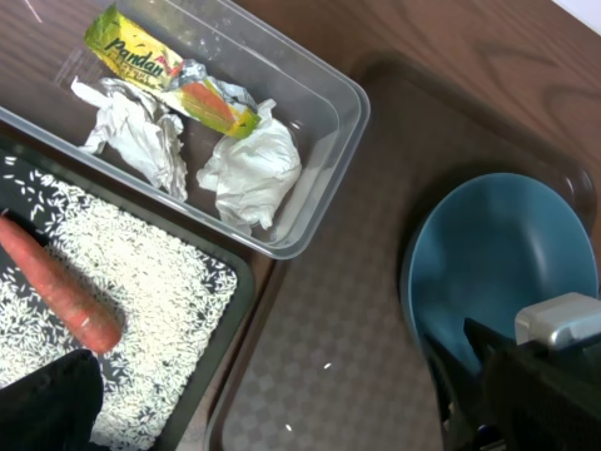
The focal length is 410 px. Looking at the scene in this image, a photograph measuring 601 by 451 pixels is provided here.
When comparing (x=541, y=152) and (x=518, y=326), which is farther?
(x=541, y=152)

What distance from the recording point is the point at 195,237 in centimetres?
33.4

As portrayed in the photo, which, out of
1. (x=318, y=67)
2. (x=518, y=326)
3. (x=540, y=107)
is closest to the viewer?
(x=518, y=326)

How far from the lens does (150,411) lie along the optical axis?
31.9 cm

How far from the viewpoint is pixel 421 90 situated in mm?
405

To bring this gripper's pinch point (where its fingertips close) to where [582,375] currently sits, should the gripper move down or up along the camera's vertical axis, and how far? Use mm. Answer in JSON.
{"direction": "down", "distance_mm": 32}

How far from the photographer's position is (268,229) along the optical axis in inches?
13.34

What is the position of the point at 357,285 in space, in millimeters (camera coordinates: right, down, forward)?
(52, 54, 374)

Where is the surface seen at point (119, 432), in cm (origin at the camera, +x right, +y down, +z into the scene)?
(-14.2, 16.2, 31.1)

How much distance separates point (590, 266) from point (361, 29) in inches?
12.48

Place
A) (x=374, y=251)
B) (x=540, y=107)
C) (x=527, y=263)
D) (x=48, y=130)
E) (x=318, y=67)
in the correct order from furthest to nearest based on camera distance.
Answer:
(x=540, y=107)
(x=527, y=263)
(x=374, y=251)
(x=48, y=130)
(x=318, y=67)

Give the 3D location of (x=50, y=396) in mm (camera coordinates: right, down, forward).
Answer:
(-49, 33, 77)

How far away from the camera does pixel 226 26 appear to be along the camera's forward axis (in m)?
0.277

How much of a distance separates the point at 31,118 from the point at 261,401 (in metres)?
0.293

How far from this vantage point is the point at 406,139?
1.306 ft

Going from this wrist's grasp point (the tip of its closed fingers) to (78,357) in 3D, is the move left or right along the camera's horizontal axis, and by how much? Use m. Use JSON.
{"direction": "left", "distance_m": 0.045}

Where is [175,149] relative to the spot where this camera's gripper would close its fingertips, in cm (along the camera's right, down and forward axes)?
(-9.1, -9.1, 21.0)

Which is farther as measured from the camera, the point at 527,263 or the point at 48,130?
the point at 527,263

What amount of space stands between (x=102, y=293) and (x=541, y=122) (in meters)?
0.469

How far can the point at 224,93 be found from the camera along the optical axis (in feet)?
0.915

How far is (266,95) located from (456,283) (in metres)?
0.251

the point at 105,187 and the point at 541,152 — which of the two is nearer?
the point at 105,187

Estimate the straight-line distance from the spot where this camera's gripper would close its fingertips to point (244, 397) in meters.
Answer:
0.272

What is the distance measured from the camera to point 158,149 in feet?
0.958

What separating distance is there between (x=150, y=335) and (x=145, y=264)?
56mm

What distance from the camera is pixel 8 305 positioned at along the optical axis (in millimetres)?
294

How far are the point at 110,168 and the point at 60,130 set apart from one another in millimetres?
64
